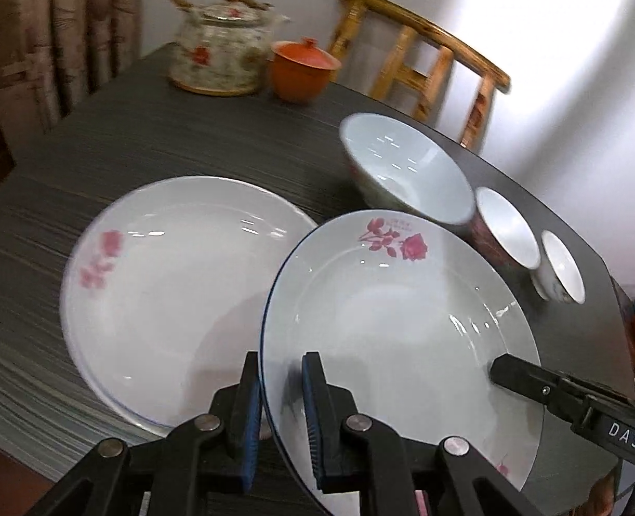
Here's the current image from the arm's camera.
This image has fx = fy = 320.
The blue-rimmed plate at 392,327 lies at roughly 162 mm from the camera.
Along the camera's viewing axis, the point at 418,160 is 342 mm out.
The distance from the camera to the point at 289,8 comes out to 531 mm.
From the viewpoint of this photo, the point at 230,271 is 213 mm away.
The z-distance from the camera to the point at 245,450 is 65 mm.
